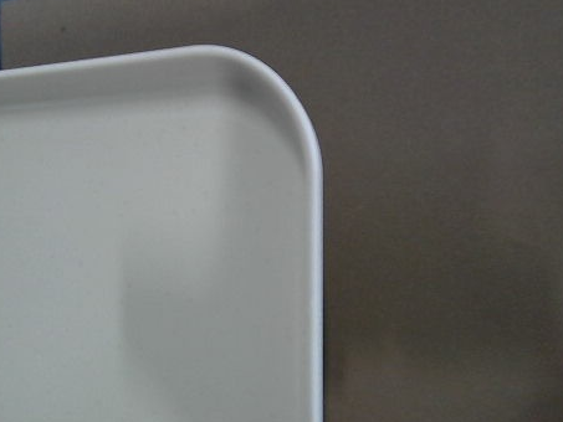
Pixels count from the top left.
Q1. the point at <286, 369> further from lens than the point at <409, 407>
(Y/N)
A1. N.

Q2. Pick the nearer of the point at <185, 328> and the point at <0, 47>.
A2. The point at <185, 328>.

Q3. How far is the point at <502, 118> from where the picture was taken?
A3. 19.3 cm.

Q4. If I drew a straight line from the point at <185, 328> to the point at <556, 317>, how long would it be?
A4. 12.1 cm.

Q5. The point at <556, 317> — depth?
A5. 18.9 cm.

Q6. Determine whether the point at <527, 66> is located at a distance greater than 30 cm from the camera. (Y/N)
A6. N.

